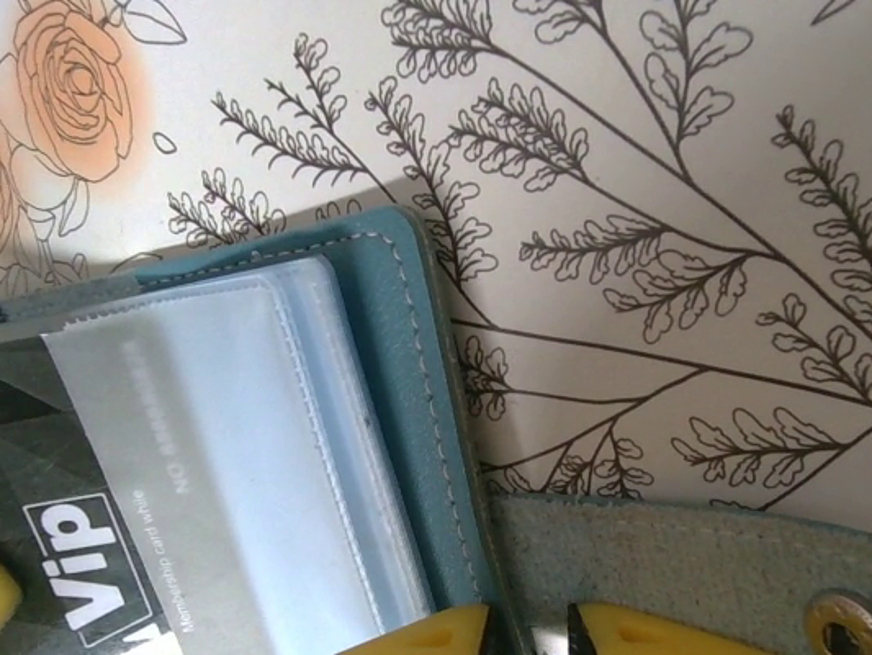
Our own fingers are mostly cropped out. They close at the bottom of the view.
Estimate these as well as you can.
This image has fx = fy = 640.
fingertips to the metal snap at <851, 641> = 1.7 in
